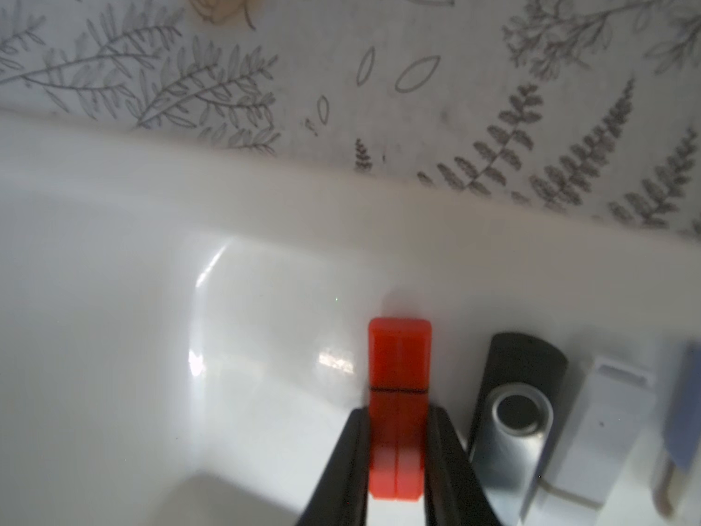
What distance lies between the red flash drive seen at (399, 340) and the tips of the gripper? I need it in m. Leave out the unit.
0.028
